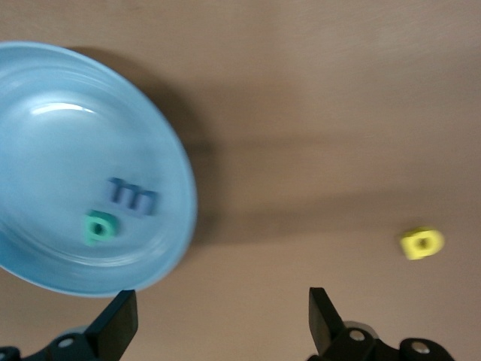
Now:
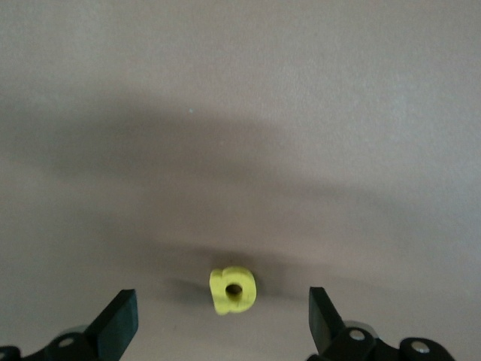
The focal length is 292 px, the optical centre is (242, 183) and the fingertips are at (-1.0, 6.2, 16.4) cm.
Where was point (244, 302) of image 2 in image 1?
[433, 248]
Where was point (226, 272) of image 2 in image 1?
[414, 232]
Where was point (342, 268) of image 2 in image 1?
out of view
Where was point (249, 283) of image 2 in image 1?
[435, 236]
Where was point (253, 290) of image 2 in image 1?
[441, 239]
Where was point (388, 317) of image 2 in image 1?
out of view
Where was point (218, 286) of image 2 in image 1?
[410, 242]
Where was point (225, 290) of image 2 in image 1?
[415, 244]
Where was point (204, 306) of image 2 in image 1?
[397, 256]
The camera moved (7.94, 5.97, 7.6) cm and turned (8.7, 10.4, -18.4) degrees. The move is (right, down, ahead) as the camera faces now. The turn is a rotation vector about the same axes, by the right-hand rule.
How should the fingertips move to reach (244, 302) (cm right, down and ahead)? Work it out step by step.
In image 1: (433, 248)
Lens distortion: small
Without the rotation = (433, 248) rotated by (-8.7, -10.4, 18.4) degrees = (339, 336)
Shift in x = 339 - 244 = 95 px
Pixels from centre = 339 - 242 = 97 px
Depth = (focal length * move right - pixels from centre * move ahead) / shift = (292 * 7.94 - 97 * 7.6) / 95 = (2318.48 - 737.2) / 95 = 1581.28 / 95 = 16.6 cm
Right of the camera = (x - centre x) * depth / focal length = (244 - 242) * 16.6 / 292 = 0.1 cm
Down from the camera = (y - centre y) * depth / focal length = (302 - 183) * 16.6 / 292 = 6.8 cm
From the fingertips = (right, down, depth) - fingertips = (0.1, 6.8, 16.6) - (-1.0, 6.2, 16.4) = (1.1, 0.6, 0.2) cm
Would closing now pinch that exact spot? yes
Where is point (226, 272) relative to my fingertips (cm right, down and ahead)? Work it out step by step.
In image 1: (414, 232)
Lens distortion: small
Without the rotation = (414, 232) rotated by (-8.7, -10.4, 18.4) degrees = (326, 316)
Shift in x = 326 - 226 = 100 px
Pixels from centre = 326 - 242 = 84 px
Depth = (focal length * move right - pixels from centre * move ahead) / shift = (292 * 7.94 - 84 * 7.6) / 100 = (2318.48 - 638.4) / 100 = 1680.08 / 100 = 16.8 cm
Right of the camera = (x - centre x) * depth / focal length = (226 - 242) * 16.8 / 292 = -0.9 cm
Down from the camera = (y - centre y) * depth / focal length = (272 - 183) * 16.8 / 292 = 5.1 cm
From the fingertips = (right, down, depth) - fingertips = (-0.9, 5.1, 16.8) - (-1.0, 6.2, 16.4) = (0.1, -1.1, 0.4) cm
Would closing now pinch that exact spot? maybe
